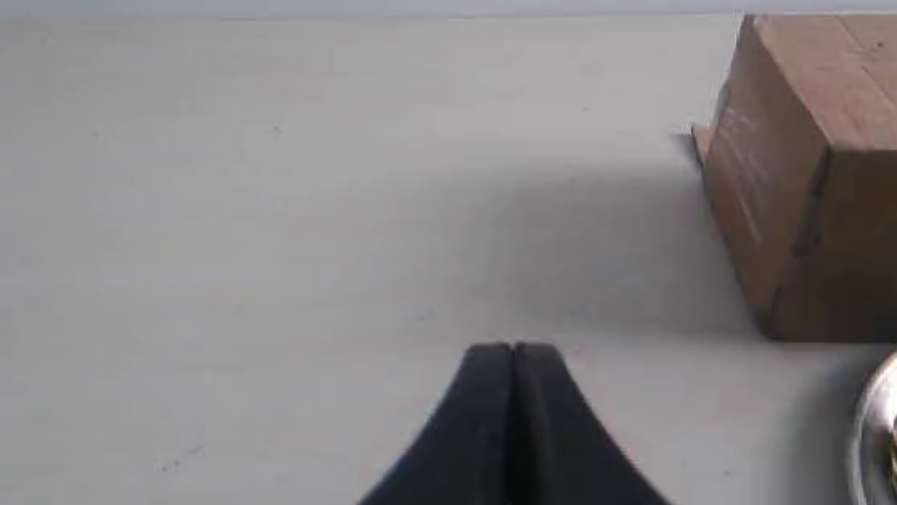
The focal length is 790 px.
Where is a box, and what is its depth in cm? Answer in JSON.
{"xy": [862, 150], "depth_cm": 30.8}
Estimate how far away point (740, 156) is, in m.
0.412
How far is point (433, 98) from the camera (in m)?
0.556
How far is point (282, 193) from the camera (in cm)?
46.1
